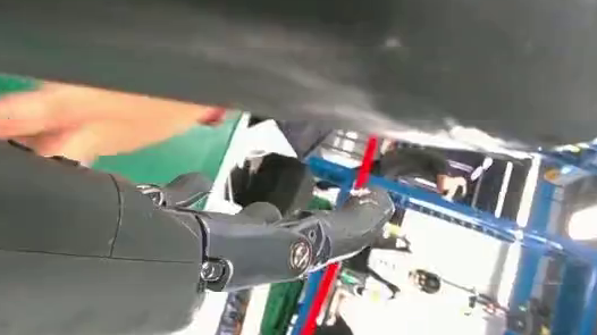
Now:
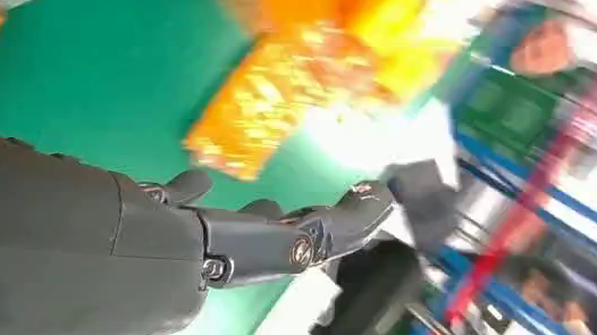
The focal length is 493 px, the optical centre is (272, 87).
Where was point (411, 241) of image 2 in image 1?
[295, 149]
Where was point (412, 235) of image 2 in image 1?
[294, 144]
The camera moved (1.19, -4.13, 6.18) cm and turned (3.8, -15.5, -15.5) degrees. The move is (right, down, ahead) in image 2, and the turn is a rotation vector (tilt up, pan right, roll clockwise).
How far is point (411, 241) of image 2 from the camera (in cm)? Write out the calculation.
Same point in image 1: (295, 149)
Lens distortion: small
Corrected for the turn = (295, 149) rotated by (-3.8, 15.5, 15.5) degrees = (410, 209)
Shift in y = 209 - 241 = -32 px
Pixels from centre = 209 - 87 = 122 px
Depth = (focal length × move down - pixels from centre × move ahead) / shift = (493 × (-4.13) - 122 × 6.18) / (-32) = (-2036.09 - 753.96) / (-32) = -2790.05 / (-32) = 87.2 cm
